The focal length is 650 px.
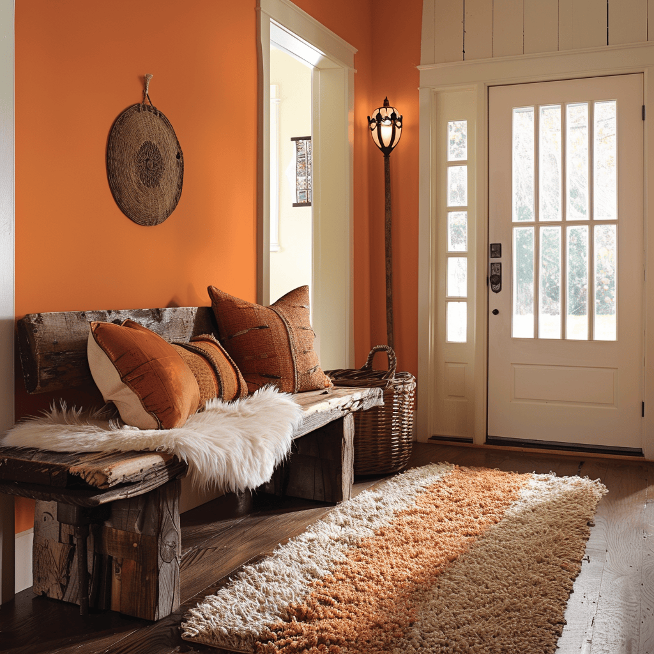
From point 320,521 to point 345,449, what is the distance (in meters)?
0.36

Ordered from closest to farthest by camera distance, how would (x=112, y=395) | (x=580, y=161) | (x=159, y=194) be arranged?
(x=112, y=395), (x=159, y=194), (x=580, y=161)

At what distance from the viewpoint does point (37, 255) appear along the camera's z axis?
1897mm

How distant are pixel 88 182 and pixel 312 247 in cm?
194

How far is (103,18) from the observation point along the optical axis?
82.9 inches

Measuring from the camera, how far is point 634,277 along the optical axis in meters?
3.51

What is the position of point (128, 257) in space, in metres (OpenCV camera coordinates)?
(-0.69, -0.24, 2.25)

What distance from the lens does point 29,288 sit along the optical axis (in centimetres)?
187

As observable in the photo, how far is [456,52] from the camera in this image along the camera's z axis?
3.81 m

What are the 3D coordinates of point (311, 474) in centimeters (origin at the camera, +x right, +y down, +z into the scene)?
(-6, 61, 268)

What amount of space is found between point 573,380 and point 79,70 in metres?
2.91

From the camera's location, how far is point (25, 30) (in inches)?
72.2

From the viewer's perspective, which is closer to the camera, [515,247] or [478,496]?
[478,496]

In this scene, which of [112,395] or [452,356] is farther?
[452,356]

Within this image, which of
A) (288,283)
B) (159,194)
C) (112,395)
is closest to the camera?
(112,395)

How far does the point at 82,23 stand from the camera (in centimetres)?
203

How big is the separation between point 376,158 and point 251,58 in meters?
1.39

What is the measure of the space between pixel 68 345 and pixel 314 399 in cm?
92

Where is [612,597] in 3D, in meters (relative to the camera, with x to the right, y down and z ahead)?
(0.81, 0.77, 1.84)

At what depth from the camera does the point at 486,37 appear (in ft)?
12.3

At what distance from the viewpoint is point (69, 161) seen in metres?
2.00

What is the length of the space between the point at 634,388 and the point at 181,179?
2619mm

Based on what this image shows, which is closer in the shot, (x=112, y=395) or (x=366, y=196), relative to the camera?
(x=112, y=395)
